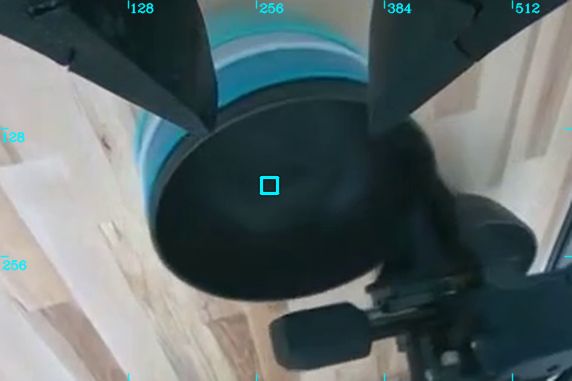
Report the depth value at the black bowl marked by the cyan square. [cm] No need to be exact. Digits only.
35
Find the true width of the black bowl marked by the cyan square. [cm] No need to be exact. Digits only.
15
